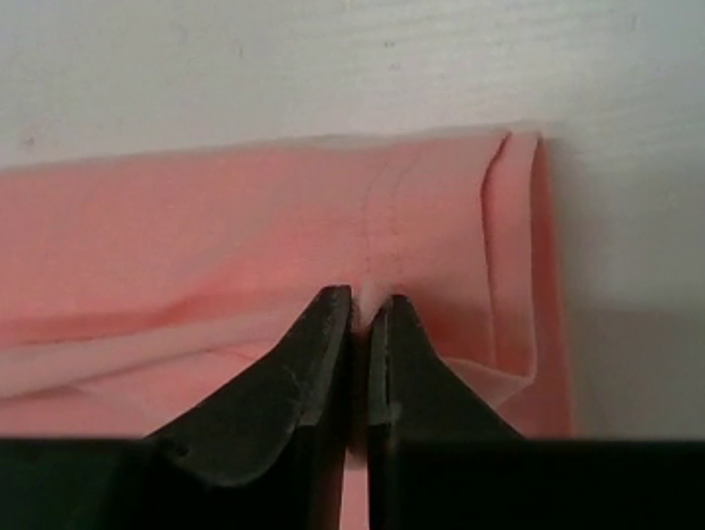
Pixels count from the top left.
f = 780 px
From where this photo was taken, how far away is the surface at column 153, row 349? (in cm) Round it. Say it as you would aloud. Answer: Twenty centimetres.
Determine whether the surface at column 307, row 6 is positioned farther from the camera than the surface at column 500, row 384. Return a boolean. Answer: True
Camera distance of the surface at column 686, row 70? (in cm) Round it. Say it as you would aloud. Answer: Seventeen centimetres.
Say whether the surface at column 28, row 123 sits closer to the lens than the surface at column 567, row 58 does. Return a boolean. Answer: False
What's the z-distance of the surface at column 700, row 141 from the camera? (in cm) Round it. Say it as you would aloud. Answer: Seventeen centimetres.
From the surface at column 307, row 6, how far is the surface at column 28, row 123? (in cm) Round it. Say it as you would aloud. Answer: Ten centimetres.
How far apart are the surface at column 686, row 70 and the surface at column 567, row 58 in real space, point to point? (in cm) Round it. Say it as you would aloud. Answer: Three centimetres.
